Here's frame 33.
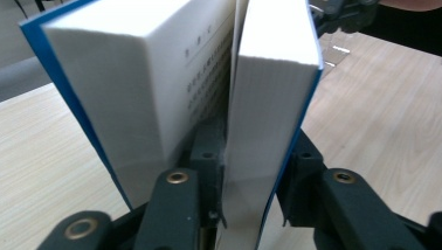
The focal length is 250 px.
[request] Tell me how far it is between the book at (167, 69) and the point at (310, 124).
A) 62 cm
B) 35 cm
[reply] B
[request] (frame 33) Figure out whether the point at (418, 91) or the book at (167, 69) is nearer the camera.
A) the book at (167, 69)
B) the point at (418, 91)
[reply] A
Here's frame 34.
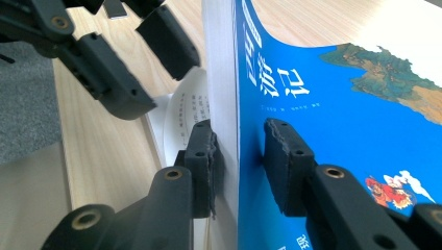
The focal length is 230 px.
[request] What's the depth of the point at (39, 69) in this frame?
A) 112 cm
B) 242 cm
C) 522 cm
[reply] A
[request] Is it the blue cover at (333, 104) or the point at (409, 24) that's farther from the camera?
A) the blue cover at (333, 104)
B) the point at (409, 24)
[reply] B
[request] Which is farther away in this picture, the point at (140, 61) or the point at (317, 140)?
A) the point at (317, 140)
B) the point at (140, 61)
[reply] B
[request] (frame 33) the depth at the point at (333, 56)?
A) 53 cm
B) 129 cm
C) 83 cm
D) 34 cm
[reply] A
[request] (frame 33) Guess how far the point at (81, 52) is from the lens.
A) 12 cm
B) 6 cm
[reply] B
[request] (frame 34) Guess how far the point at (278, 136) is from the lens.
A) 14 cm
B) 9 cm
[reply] B
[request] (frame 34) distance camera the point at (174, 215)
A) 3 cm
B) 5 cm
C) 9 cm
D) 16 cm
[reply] B
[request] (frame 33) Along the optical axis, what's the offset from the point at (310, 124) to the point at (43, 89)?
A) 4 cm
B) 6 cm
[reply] B
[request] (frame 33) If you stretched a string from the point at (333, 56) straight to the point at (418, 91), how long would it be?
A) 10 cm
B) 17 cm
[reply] B
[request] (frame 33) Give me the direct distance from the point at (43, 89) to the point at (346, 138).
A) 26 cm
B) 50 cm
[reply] B
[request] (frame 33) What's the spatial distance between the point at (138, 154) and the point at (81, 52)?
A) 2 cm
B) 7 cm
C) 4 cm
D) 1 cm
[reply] C
